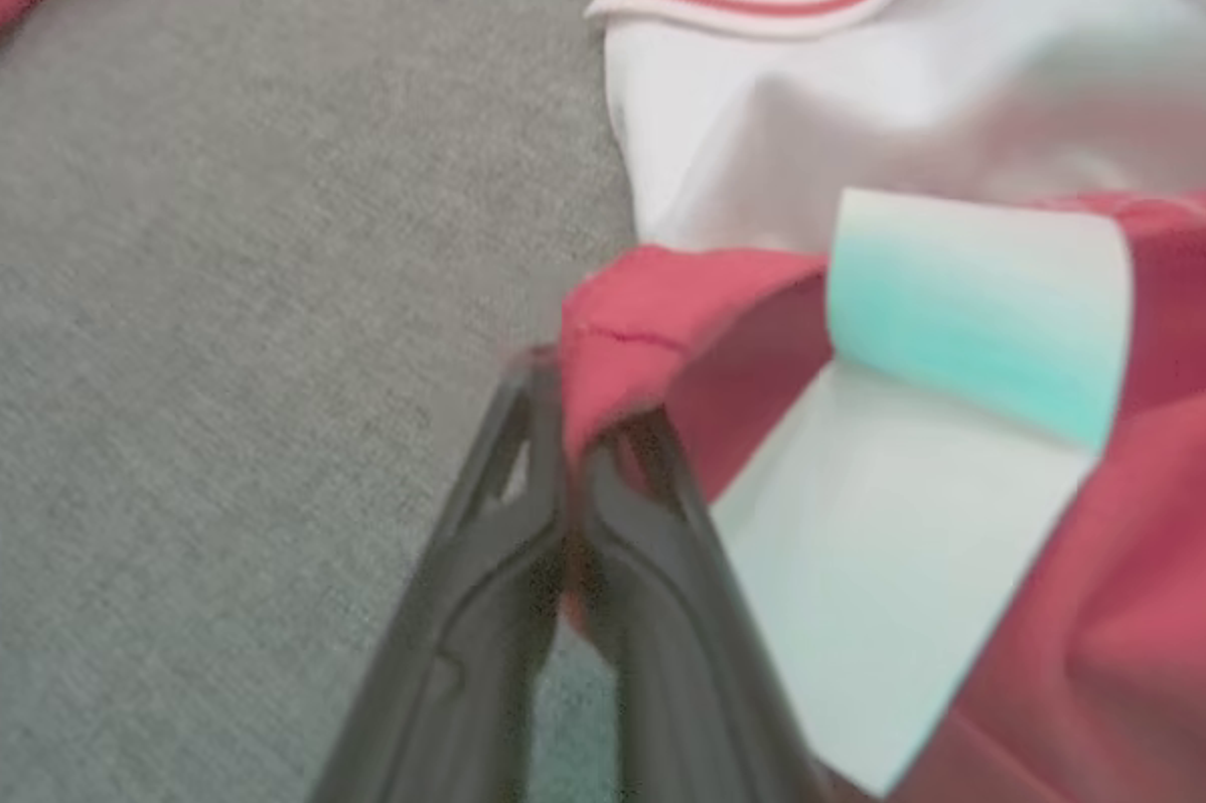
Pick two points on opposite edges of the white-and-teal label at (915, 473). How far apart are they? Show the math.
True span ≈ 2.5 cm
Edges: (784, 419), (1049, 530)
Span in the image = √((1049 - 784)² + (530 - 419)²) = 287 px
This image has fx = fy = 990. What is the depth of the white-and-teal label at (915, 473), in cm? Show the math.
Depth = focal length · true span / span in the image = 990 · 2.5 / 287 = 8.6 cm
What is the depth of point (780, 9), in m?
0.161
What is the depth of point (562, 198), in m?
0.159
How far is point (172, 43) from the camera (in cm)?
20.6
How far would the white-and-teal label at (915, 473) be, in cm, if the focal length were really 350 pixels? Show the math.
Depth = focal length · true span / span in the image = 350 · 2.5 / 287 = 3.0 cm
